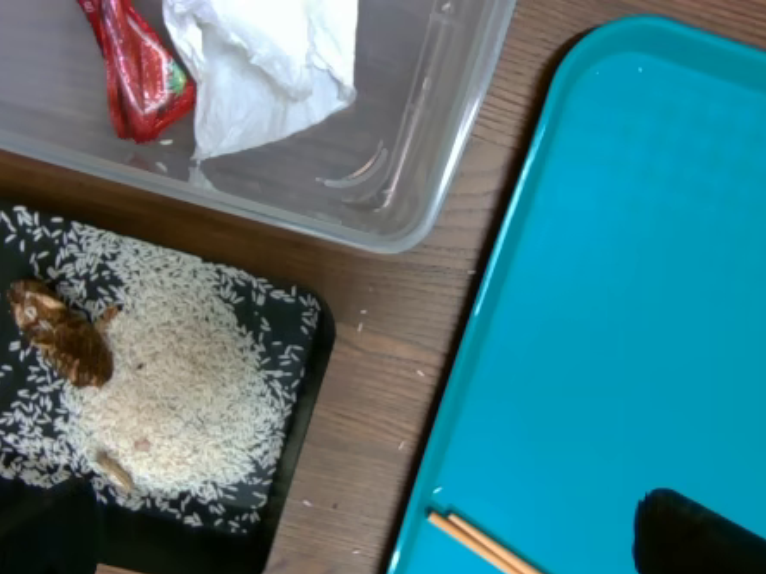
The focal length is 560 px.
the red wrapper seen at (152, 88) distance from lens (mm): 276
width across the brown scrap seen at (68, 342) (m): 0.028
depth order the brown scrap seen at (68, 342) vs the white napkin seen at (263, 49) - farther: brown scrap
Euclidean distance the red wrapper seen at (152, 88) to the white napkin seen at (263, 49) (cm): 6.0
